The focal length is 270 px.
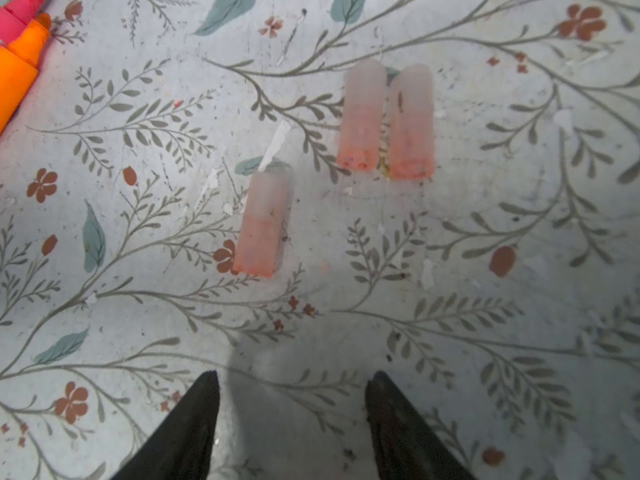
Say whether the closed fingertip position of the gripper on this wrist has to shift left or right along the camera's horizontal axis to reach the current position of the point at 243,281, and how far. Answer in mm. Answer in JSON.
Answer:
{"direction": "left", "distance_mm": 21}

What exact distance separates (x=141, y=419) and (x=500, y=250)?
0.150 meters

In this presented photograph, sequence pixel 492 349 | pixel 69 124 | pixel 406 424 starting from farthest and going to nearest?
pixel 69 124
pixel 492 349
pixel 406 424

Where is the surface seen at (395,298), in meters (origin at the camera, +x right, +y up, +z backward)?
(0.027, -0.020, -0.103)

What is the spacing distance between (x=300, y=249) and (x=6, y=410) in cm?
14.5

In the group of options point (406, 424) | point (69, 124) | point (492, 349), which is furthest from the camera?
point (69, 124)

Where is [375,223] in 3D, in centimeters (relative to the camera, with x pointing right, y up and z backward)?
(2.1, 0.6, -10.7)

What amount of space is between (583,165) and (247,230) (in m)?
0.125

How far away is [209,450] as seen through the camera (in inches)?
3.24

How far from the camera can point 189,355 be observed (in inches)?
4.11

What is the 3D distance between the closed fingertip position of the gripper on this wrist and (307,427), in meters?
0.017

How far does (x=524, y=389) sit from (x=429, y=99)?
102 millimetres

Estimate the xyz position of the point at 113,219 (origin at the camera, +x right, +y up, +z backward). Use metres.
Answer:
(-0.095, 0.009, -0.114)

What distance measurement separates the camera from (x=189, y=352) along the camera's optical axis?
10.5cm

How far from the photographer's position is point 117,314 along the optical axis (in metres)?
0.108

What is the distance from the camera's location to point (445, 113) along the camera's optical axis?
0.366 feet

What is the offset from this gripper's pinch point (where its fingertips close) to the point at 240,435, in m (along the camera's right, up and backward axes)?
(-0.019, -0.020, -0.005)

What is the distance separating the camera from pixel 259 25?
0.403 ft

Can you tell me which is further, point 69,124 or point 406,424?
point 69,124

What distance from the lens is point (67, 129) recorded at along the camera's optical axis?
122 millimetres

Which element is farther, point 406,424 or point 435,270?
point 435,270

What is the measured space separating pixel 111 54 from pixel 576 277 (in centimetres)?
22.1

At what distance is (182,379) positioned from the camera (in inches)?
4.07

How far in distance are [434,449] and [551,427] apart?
2.28 inches

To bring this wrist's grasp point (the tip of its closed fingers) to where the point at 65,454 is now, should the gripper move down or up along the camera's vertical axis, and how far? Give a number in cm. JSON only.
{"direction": "down", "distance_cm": 3.4}

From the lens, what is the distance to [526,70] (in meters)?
0.112
